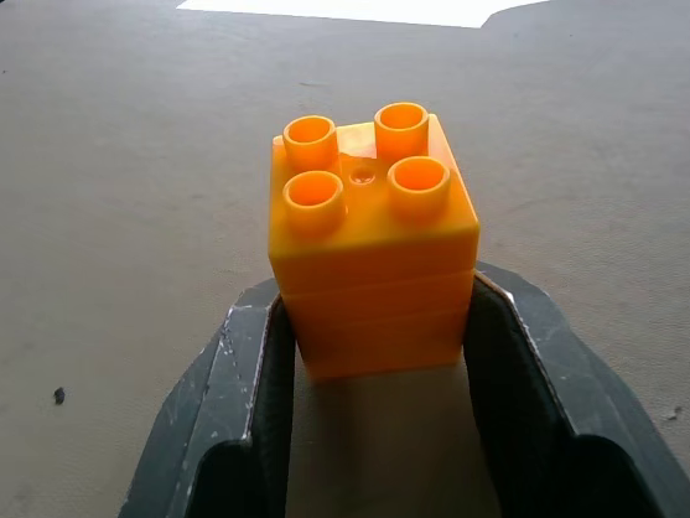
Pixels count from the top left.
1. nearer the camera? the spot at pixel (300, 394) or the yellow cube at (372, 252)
The yellow cube at (372, 252) is nearer the lens.
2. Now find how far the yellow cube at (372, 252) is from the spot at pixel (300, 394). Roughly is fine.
About 4cm apart.
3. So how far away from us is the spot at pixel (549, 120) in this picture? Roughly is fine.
16cm.
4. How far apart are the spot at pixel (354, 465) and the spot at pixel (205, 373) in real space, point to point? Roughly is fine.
I'd say 4cm.
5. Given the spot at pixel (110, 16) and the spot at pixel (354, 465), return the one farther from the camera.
Looks like the spot at pixel (110, 16).
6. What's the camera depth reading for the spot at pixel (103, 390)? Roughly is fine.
Around 10cm.
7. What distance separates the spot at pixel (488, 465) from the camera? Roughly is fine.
Roughly 8cm from the viewpoint.
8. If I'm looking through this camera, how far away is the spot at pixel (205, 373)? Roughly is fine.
The depth is 7cm.
